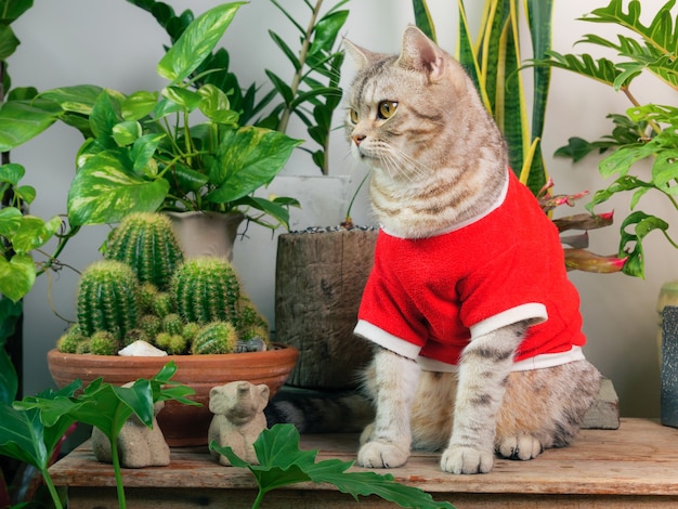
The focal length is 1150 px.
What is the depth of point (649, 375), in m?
1.592
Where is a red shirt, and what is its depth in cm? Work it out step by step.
Position in the image: (474, 285)
Endpoints: (360, 307), (565, 272)
Apparent span = √((565 - 360)² + (307 - 272)²) = 208 px
True span ≈ 20.7 cm
Depth = focal length · true span / apparent span = 1150 · 20.7 / 208 = 114.4 cm
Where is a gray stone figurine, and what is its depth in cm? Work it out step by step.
Position in the image: (237, 418)
Endpoints: (229, 465), (242, 381)
Apparent span = √((242 - 229)² + (465 - 381)²) = 85 px
True span ≈ 8.2 cm
Depth = focal length · true span / apparent span = 1150 · 8.2 / 85 = 110.9 cm
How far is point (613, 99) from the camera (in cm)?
159.7
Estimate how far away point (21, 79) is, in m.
1.581
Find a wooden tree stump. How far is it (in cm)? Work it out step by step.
Position in the image: (323, 303)
Endpoints: (322, 388), (325, 230)
Apparent span = √((325 - 322)² + (388 - 230)²) = 158 px
True span ≈ 19.1 cm
Depth = focal length · true span / apparent span = 1150 · 19.1 / 158 = 139.0 cm
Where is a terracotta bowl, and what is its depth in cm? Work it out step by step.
Position in the image: (187, 374)
Endpoints: (53, 378), (283, 382)
Apparent span = √((283 - 53)² + (382 - 378)²) = 230 px
True span ≈ 23.4 cm
Depth = focal length · true span / apparent span = 1150 · 23.4 / 230 = 117.0 cm
